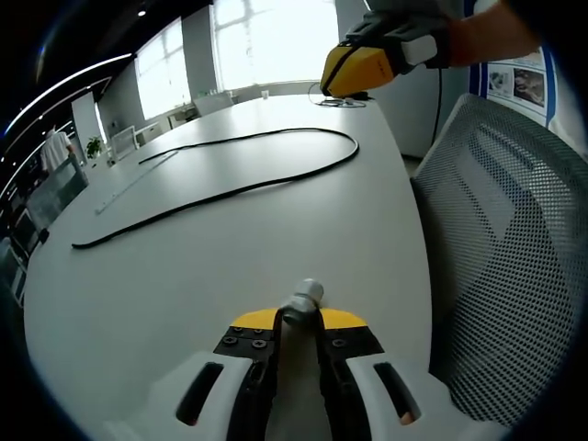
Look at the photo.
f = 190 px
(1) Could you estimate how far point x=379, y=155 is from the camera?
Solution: 0.320 m.
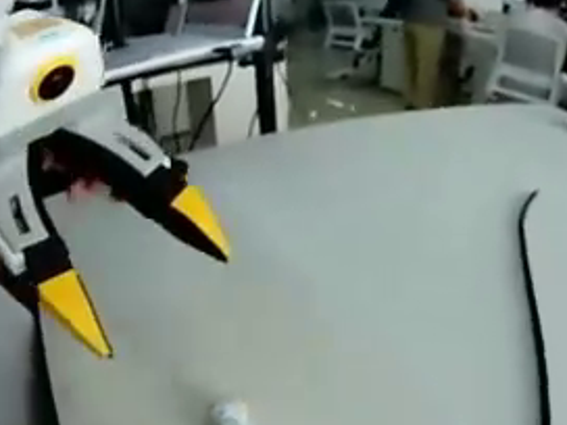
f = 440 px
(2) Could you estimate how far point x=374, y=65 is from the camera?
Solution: 4.206 m.
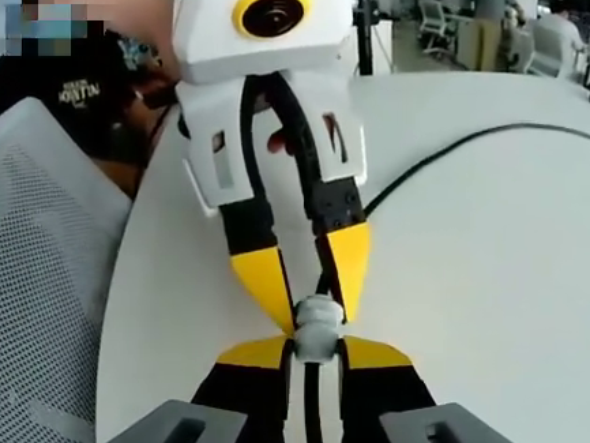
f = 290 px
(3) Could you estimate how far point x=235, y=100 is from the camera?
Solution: 0.127 m.
